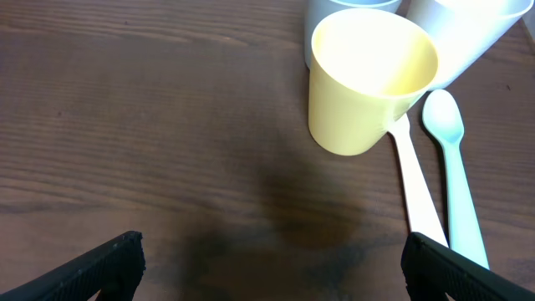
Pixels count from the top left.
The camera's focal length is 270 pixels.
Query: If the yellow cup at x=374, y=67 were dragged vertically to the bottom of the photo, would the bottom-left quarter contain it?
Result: no
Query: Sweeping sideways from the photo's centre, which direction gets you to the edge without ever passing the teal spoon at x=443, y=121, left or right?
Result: left
